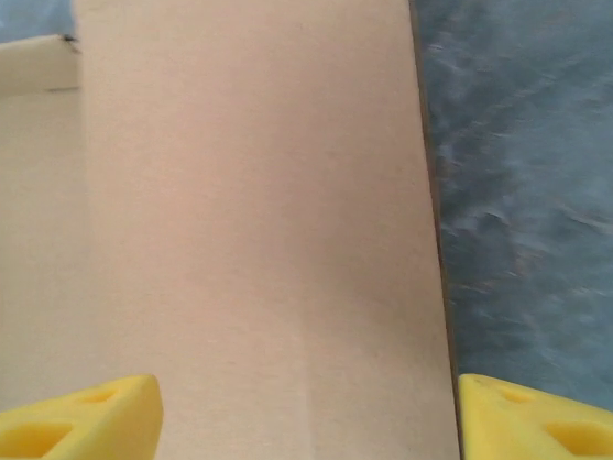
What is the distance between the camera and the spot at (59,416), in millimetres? ~72 mm
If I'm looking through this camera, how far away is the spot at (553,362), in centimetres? ~16.0 cm
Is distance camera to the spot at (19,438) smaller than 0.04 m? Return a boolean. false
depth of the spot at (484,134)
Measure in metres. ~0.173 m
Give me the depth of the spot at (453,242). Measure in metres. ~0.179 m
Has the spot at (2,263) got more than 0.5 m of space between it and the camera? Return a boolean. false
